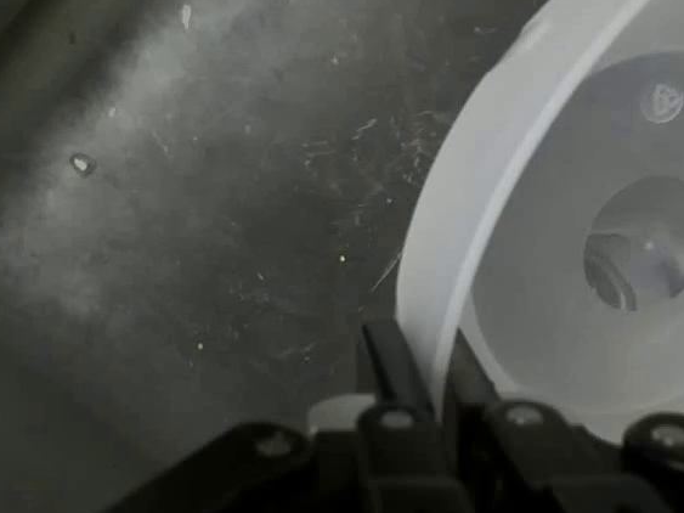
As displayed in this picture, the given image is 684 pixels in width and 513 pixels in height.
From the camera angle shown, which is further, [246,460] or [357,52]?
[357,52]

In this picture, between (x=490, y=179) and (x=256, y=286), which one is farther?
(x=256, y=286)

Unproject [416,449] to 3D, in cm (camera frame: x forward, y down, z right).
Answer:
(12.3, 2.6, 1.0)

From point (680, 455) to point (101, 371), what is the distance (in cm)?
30.0

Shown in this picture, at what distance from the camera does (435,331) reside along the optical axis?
5.93 inches

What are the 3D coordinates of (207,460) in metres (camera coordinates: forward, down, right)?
(0.117, 0.027, -0.018)

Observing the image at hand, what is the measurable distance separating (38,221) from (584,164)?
23.1cm

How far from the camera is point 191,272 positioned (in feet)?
1.24

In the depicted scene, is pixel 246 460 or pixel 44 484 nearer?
pixel 246 460

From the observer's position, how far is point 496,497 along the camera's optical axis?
12.9 centimetres

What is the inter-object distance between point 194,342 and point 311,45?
134mm

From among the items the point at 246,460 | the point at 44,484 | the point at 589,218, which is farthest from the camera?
the point at 44,484

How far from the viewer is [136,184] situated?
0.36m

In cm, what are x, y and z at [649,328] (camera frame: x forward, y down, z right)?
(23.9, 1.9, 7.8)

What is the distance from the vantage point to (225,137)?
1.184 feet

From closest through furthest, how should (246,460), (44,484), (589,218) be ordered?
1. (246,460)
2. (589,218)
3. (44,484)

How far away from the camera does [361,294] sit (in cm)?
39.0

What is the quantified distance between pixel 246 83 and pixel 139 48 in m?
0.04

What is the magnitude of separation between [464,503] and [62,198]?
0.957ft

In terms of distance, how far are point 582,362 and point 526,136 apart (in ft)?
0.38

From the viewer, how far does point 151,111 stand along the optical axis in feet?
1.16

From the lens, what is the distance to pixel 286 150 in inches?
14.47

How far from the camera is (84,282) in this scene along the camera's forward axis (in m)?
0.37
